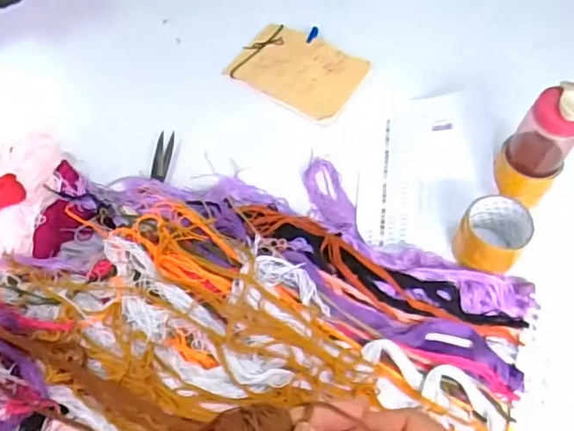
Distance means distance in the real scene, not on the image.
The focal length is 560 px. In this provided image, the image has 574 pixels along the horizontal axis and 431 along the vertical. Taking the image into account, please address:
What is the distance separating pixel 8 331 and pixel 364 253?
43.9 cm

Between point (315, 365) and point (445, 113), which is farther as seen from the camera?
point (445, 113)

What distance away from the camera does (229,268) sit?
69.5cm

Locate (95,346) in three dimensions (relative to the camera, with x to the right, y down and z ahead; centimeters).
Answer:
(-23.0, 15.6, 66.6)

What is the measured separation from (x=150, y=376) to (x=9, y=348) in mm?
164

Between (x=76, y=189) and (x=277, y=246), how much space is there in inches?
12.11

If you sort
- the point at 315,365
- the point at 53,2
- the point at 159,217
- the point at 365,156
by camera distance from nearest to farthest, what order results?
the point at 315,365
the point at 159,217
the point at 365,156
the point at 53,2

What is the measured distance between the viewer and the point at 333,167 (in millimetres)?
850

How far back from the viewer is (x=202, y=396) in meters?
0.64

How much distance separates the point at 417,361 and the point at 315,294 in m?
0.14

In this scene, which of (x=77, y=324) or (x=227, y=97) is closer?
(x=77, y=324)

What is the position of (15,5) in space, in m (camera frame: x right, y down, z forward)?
(-0.530, -0.409, 1.082)

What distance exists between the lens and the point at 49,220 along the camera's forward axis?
0.75m

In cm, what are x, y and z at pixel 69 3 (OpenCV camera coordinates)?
(-42.4, -41.3, 108.0)

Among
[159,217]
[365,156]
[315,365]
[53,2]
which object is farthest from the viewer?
[53,2]

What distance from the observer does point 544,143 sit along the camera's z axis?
726 millimetres

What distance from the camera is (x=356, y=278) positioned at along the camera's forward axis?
711mm

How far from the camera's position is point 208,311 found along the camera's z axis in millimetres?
674

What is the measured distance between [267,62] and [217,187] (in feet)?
0.85

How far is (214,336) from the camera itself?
0.67m

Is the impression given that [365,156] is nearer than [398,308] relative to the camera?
No

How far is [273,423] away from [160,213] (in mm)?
496

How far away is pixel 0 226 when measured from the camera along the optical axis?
27.89 inches
